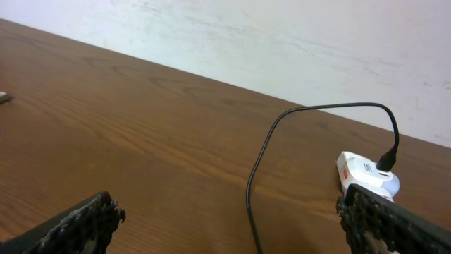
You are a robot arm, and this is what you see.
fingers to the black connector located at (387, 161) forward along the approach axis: 19.5 cm
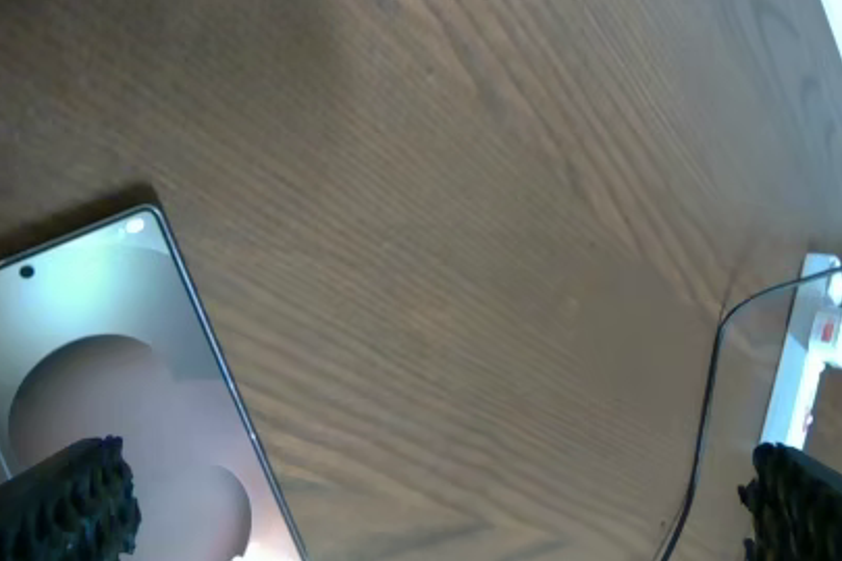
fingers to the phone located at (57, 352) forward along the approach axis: 8.2 cm
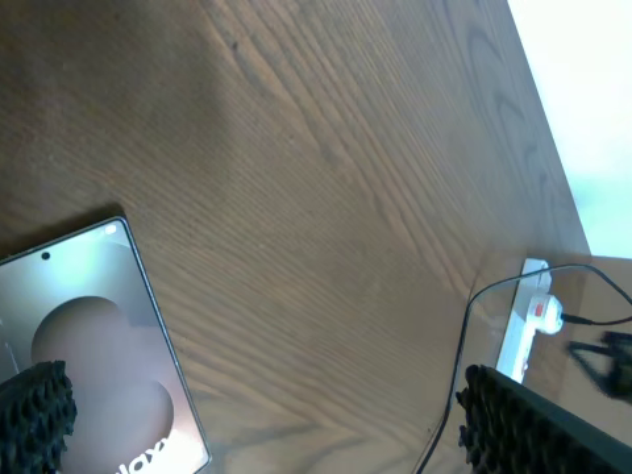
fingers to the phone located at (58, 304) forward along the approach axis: 8.6 cm
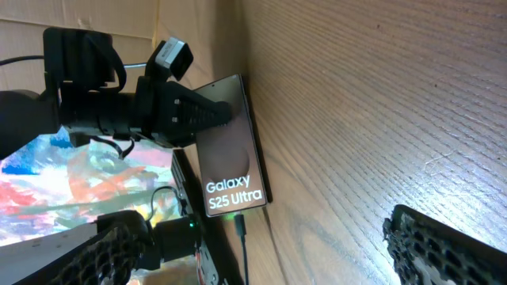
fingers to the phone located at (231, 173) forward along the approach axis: 18.4 cm
